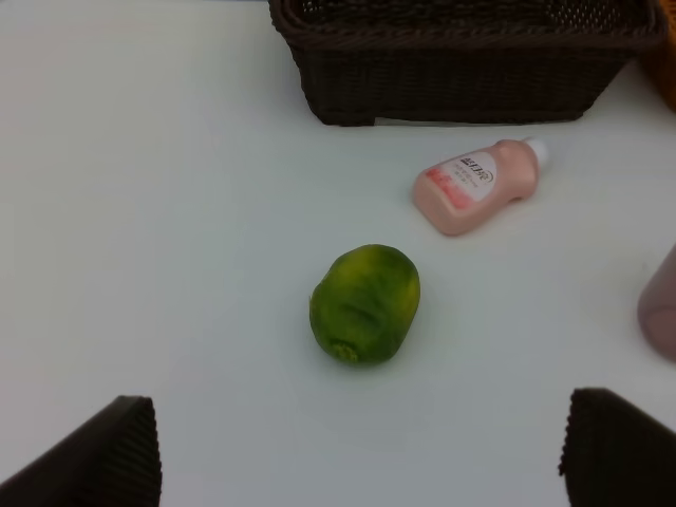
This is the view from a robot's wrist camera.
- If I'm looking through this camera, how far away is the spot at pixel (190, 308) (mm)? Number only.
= 405
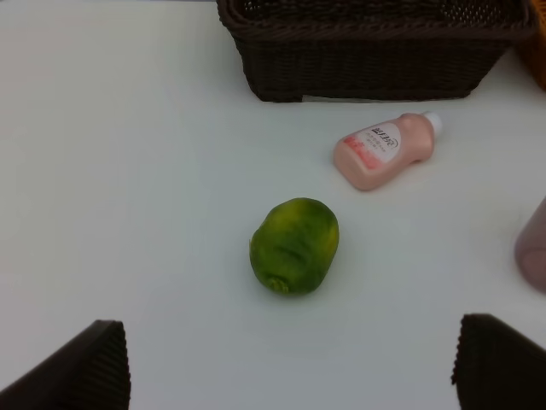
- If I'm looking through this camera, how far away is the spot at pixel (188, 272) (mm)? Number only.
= 394
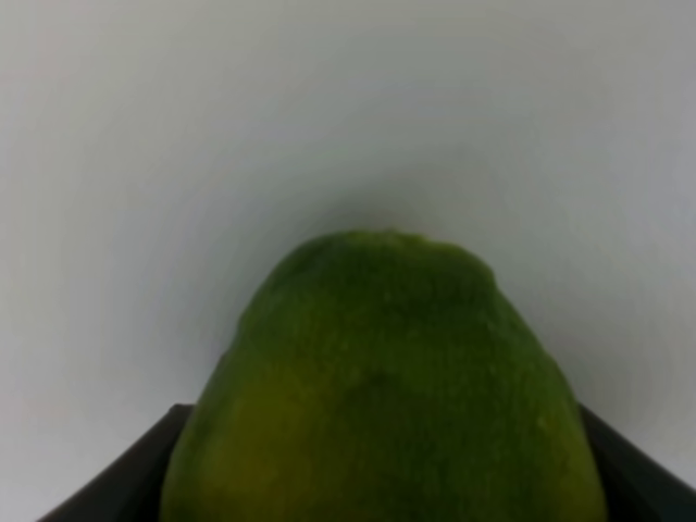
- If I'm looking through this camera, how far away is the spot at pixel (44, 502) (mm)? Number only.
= 134
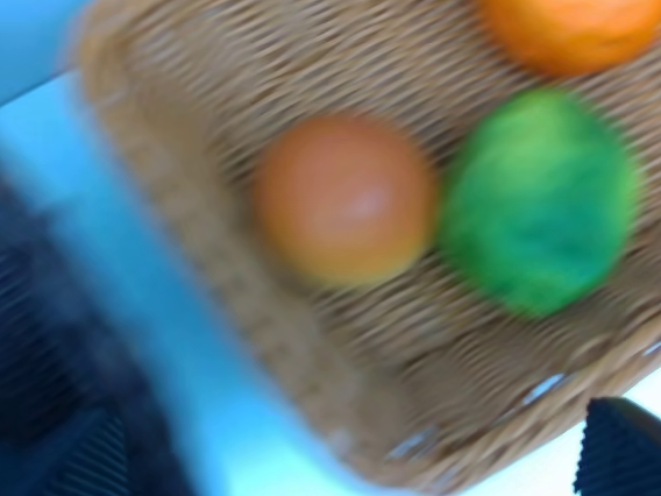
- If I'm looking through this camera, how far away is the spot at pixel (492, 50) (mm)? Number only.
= 302
